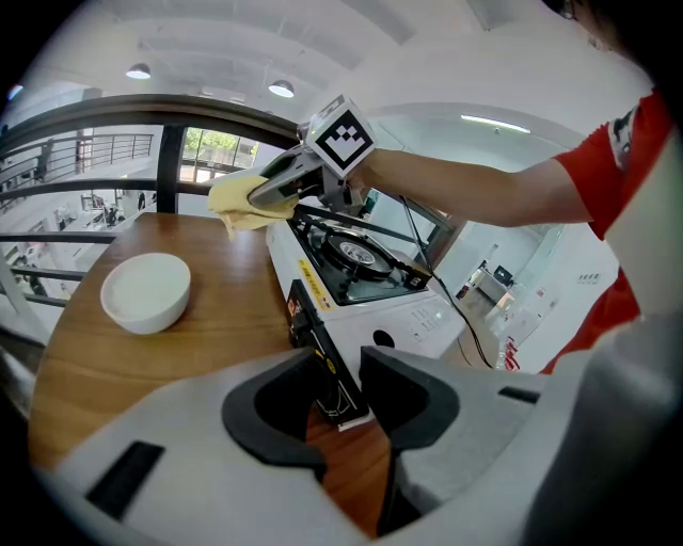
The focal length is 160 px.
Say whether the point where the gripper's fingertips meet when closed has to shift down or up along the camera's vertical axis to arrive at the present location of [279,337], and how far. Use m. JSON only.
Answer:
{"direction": "down", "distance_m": 0.029}

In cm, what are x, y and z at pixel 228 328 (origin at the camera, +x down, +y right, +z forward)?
(6.9, -12.8, 16.1)

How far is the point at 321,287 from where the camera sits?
0.546 feet

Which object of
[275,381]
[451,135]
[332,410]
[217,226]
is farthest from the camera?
[451,135]

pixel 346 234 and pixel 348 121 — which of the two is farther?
pixel 346 234

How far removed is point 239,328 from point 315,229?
19.7 cm

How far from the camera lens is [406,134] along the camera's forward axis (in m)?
2.852

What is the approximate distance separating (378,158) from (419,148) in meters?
4.505

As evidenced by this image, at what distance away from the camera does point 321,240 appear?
255 millimetres

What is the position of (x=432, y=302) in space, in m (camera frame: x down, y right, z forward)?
(0.052, 0.150, 0.234)

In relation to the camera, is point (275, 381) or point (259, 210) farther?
point (259, 210)

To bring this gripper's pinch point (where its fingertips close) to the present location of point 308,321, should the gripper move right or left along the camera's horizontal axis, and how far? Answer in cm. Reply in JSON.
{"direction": "left", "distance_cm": 3.4}

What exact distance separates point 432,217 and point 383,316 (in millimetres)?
1014

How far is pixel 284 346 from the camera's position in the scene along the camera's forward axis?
175mm

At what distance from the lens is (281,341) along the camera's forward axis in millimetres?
178

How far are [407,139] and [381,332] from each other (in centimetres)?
444.0

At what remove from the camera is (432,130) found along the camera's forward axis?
8.761 feet

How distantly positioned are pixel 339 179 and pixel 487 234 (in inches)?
135.63

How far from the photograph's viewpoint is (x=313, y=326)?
13.1 cm

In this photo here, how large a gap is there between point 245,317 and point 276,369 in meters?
0.146

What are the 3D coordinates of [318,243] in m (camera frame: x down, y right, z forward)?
(-0.041, -0.031, 0.246)

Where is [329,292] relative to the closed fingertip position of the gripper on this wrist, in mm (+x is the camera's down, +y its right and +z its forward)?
(-30, -18, 53)

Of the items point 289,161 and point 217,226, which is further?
point 217,226

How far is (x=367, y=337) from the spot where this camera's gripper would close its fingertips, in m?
0.028

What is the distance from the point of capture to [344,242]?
0.291 meters

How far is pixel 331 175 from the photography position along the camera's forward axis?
0.636ft

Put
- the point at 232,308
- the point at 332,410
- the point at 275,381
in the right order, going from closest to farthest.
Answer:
the point at 275,381, the point at 332,410, the point at 232,308
